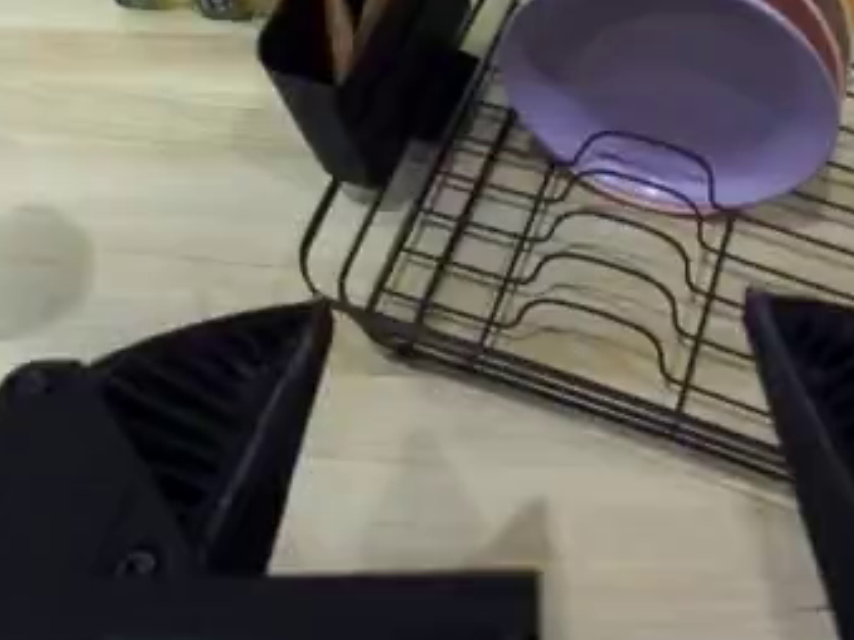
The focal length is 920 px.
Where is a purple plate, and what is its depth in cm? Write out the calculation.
Location: (668, 81)
Edge pixels: (507, 34), (835, 143)
Span in pixels = √((835 − 507)² + (143 − 34)²) = 346 px
Actual span ≈ 17.3 cm
Depth = focal length × actual span ÷ span in pixels = 920 × 17.3 ÷ 346 = 46.0 cm
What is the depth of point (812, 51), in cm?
40.7
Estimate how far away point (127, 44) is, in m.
0.61
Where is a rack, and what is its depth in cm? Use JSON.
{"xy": [540, 288], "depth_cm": 52.5}
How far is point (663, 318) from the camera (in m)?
0.52
